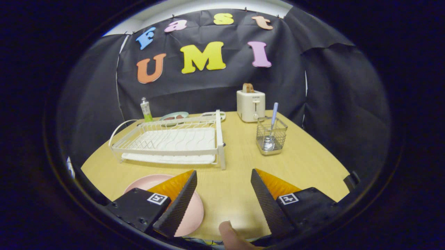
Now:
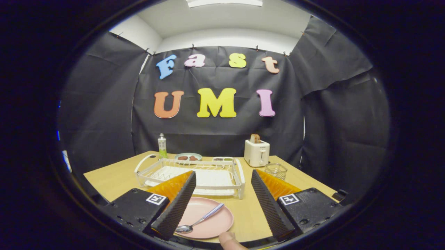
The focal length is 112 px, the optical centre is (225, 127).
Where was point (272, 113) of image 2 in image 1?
[268, 64]
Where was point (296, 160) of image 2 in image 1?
[299, 118]
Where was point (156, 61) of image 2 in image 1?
[135, 37]
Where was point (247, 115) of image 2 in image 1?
[238, 65]
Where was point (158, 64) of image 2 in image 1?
[137, 39]
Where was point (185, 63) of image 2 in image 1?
[165, 30]
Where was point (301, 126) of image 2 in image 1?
[303, 82]
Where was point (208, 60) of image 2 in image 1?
[190, 23]
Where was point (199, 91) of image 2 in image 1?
[182, 49]
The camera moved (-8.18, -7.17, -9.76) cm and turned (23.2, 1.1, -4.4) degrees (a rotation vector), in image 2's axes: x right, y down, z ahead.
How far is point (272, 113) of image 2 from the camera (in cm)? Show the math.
Match in image 1: (268, 64)
Lens distortion: too large to triangulate
Estimated depth ≈ 98.0 cm
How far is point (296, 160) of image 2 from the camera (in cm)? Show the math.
Match in image 1: (299, 118)
Lens distortion: too large to triangulate
Estimated depth ≈ 95.4 cm
